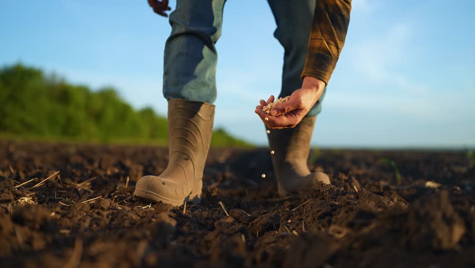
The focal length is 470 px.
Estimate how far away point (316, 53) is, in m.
1.265
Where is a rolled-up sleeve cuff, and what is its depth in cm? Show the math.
Position in the image: (319, 66)
Edges: (304, 66), (334, 67)
Apparent size = √((334 - 304)² + (67 - 66)²) = 30 px
Real size ≈ 8.1 cm
Distance from the camera = focal length × real size / apparent size = 470 × 8.1 / 30 = 126.9 cm
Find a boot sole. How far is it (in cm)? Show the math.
Position in the image: (160, 198)
Edges: (134, 192), (198, 203)
Apparent size = √((198 - 134)² + (203 - 192)²) = 65 px
Real size ≈ 17.4 cm
Distance from the camera = focal length × real size / apparent size = 470 × 17.4 / 65 = 125.8 cm
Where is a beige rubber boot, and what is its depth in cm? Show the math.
Position in the image: (182, 154)
Edges: (166, 202), (199, 102)
Apparent size = √((199 - 166)² + (202 - 102)²) = 105 px
Real size ≈ 30.7 cm
Distance from the camera = focal length × real size / apparent size = 470 × 30.7 / 105 = 137.4 cm
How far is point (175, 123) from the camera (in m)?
1.378
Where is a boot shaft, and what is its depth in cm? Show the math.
Position in the image: (189, 131)
Edges: (189, 101), (195, 171)
Apparent size = √((195 - 189)² + (171 - 101)²) = 70 px
Real size ≈ 20.4 cm
Distance from the camera = focal length × real size / apparent size = 470 × 20.4 / 70 = 137.0 cm
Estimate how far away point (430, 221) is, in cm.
86.9
